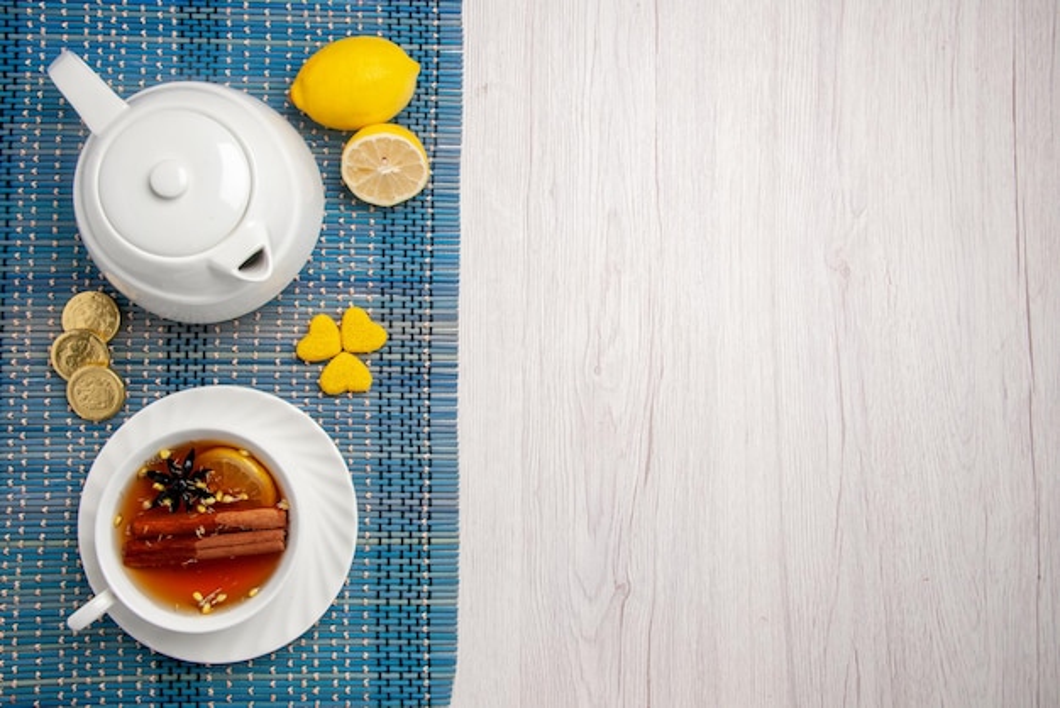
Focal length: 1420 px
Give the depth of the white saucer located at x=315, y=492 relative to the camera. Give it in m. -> 0.758 meters or so.
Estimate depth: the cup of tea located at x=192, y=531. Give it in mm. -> 731 millimeters.
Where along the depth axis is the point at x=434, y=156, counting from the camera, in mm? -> About 799 millimeters from the camera.
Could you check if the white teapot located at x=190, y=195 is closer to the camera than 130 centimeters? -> yes
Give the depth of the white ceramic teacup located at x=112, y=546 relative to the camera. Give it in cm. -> Close to 71.9 centimeters.
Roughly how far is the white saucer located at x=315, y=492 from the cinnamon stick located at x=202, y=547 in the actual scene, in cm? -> Just about 6.6 centimeters.
